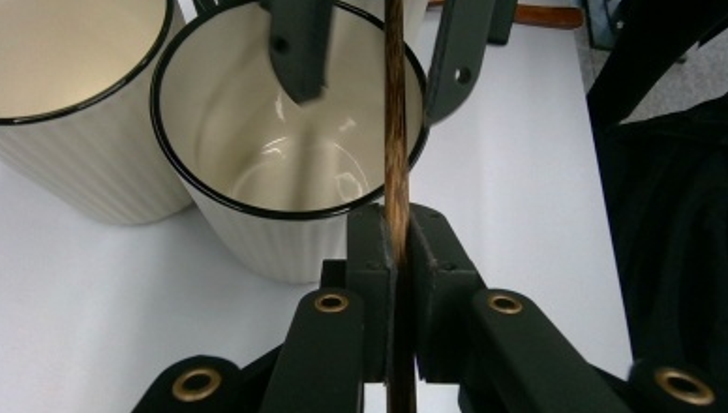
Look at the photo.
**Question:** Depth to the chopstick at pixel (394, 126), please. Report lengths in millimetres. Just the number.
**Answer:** 103

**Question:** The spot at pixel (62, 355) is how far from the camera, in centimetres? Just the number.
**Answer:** 17.7

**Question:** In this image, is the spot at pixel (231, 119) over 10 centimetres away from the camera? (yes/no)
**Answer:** yes

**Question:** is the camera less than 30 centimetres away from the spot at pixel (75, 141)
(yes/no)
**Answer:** yes

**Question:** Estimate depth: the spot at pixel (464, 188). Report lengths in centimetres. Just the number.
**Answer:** 23.5

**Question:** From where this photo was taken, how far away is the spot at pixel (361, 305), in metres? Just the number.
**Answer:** 0.070

